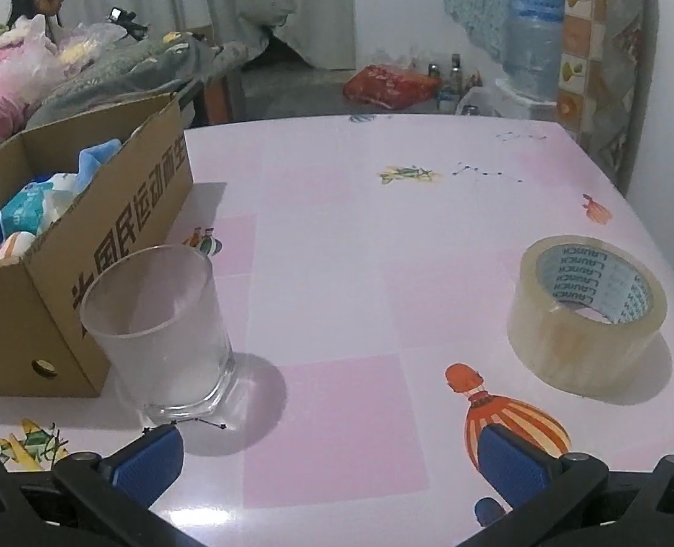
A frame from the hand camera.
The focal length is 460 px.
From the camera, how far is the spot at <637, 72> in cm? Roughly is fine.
85 cm
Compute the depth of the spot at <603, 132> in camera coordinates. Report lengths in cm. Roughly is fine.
94 cm
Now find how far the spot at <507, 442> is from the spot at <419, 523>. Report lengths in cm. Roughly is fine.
11 cm
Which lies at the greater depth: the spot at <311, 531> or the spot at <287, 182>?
The spot at <287, 182>
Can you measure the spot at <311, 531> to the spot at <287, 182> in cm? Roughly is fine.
36 cm
